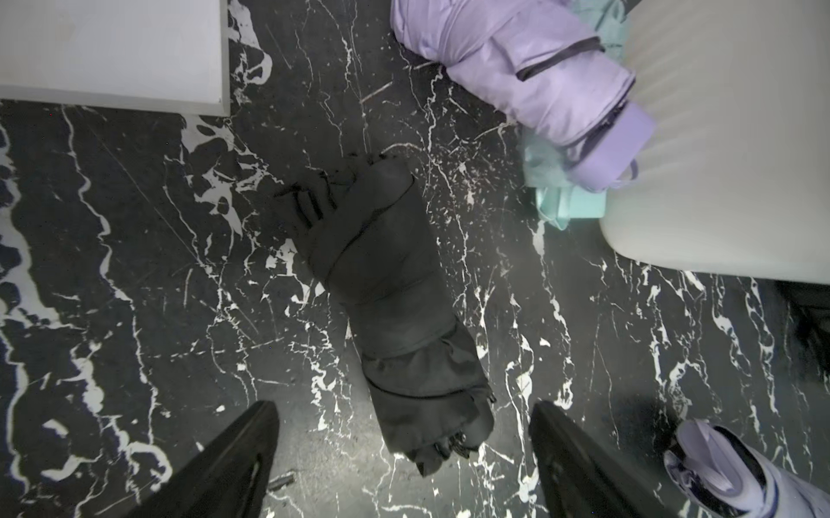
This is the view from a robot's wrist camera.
Suppose each object is pasted where the other one was. Is the black folded fabric umbrella located at (385,288) now to the left or right of the mint-green folded umbrella located at (563,208)? right
If the black folded fabric umbrella located at (385,288) tows the mint-green folded umbrella located at (563,208) behind it, which way is the pair heading in the image, right or left? left
Suppose a cable pulls the mint-green folded umbrella located at (563,208) and the black folded fabric umbrella located at (385,288) toward the lens at the same speed. Does the mint-green folded umbrella located at (563,208) arrive first? no
With a gradient filter shading the upper part of the frame, which of the black folded fabric umbrella located at (385,288) or the mint-green folded umbrella located at (563,208) receives heavier shading? the mint-green folded umbrella
